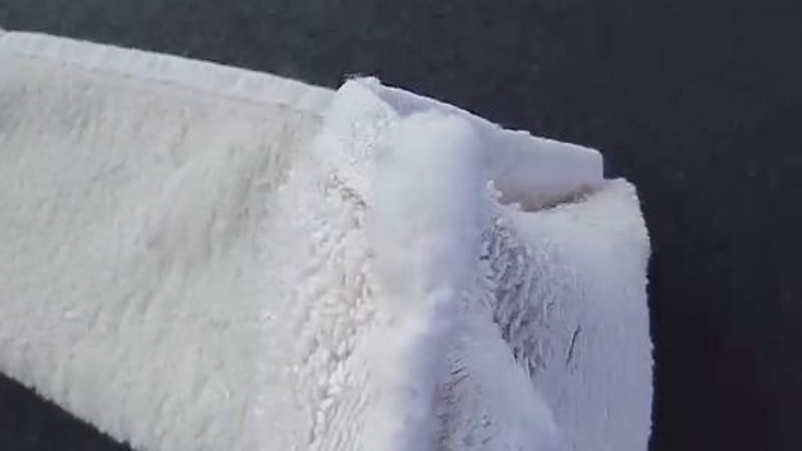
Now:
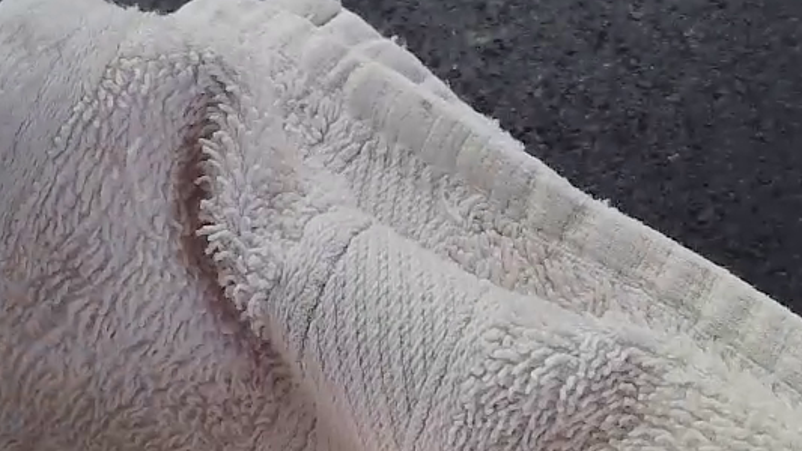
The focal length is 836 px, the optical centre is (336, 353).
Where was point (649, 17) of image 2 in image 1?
out of view
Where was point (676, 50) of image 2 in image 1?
out of view
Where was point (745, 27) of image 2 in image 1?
out of view
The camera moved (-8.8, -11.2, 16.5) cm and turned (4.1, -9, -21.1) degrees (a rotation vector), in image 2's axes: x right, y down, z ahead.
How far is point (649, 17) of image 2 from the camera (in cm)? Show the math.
Same point in image 1: out of view, so can't triangulate
Estimated depth ~ 14.2 cm
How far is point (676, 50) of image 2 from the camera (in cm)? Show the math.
Same point in image 1: out of view, so can't triangulate
Estimated depth ~ 13.7 cm
